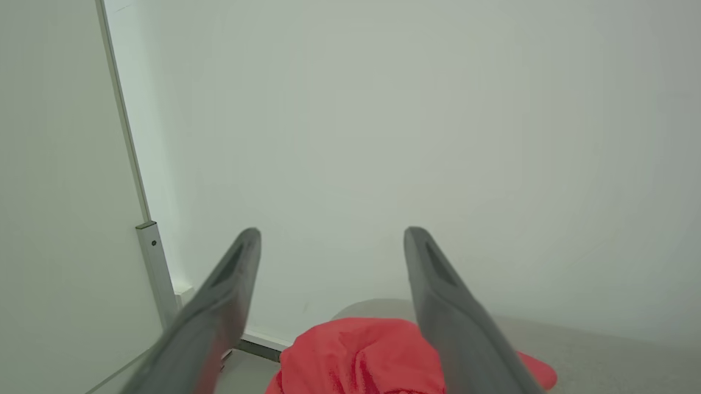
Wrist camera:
Between the surface at 18,0 and the surface at 457,377, the one more in the foreground is the surface at 457,377.
Along the camera's viewing axis, the surface at 492,393 is 6.2 centimetres out.
The camera depth at the surface at 553,275 is 56.0 centimetres.
The distance from the camera to the surface at 51,205 minus the distance to the surface at 591,28 comes out to 15.1 centimetres.
The range from the camera to the surface at 552,290 is 56.3 centimetres.
The direct distance between the surface at 591,28 and the surface at 51,205 works out to 94.0 centimetres.
